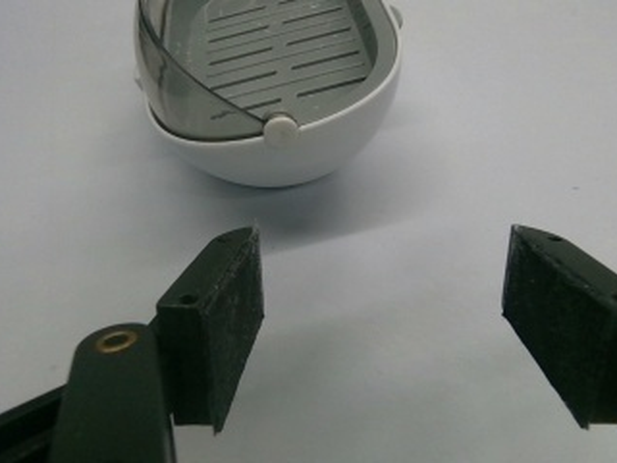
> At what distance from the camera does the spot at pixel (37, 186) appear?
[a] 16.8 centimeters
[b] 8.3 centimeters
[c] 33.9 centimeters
a
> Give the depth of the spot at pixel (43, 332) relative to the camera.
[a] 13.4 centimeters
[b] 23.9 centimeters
a
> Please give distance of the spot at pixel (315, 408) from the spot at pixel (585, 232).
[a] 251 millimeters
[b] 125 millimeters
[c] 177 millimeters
b
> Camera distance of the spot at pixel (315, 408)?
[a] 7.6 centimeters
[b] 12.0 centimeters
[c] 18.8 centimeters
b
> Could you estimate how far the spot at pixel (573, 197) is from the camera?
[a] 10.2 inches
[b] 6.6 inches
b
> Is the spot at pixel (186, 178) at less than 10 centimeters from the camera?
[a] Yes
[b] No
b
